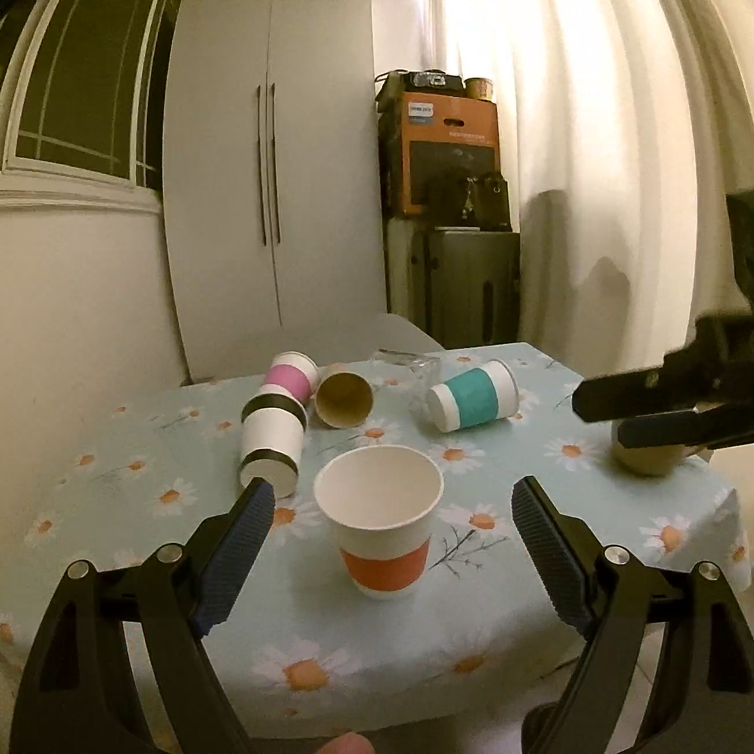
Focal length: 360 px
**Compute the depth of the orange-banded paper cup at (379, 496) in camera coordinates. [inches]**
Depth: 8.4 inches.

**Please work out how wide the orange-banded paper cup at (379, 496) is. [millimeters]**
Something like 64 millimeters.

